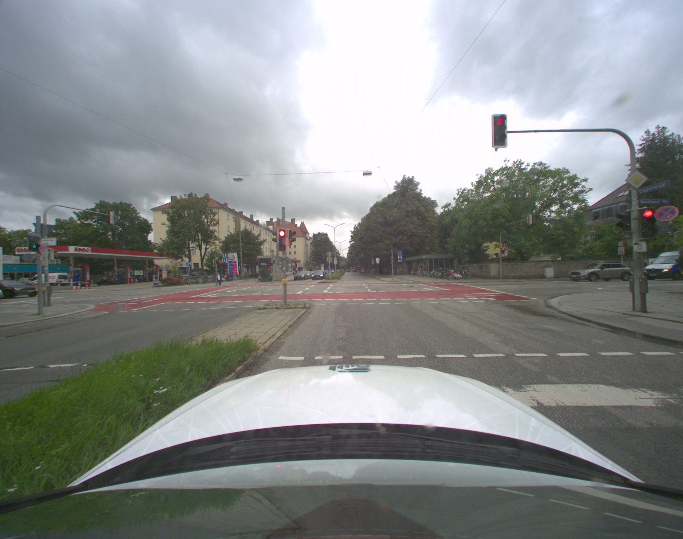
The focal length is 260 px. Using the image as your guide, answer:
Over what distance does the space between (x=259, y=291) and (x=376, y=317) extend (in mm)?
13947

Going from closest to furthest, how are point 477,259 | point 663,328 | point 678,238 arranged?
point 663,328 → point 678,238 → point 477,259

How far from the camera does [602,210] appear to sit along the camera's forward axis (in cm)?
4000

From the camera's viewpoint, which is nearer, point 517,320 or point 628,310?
point 517,320

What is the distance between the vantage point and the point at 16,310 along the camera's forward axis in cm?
1209

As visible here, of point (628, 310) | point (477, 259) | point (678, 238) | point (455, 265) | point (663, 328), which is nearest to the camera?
point (663, 328)

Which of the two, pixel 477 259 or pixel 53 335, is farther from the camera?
pixel 477 259

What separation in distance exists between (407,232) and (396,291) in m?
31.5

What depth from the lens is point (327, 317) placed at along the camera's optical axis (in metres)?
8.15

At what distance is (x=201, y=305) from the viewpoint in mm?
12729

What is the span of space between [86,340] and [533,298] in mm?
15975

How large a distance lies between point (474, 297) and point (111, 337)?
1370 cm

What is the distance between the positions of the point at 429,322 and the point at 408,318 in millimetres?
709

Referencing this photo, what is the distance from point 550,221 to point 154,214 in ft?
241

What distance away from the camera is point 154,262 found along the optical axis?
58.8 meters

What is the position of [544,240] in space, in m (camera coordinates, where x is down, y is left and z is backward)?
(-3.15, -23.11, -29.80)

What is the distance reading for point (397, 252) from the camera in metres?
48.3

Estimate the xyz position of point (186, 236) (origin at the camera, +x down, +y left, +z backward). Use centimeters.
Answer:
(-441, 2310, -3690)

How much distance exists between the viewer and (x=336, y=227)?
5103 centimetres

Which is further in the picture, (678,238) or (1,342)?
(678,238)

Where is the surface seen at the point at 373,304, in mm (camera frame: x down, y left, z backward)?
(1516, -1122, -10682)

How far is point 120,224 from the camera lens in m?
62.8

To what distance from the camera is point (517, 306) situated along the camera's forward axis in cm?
954
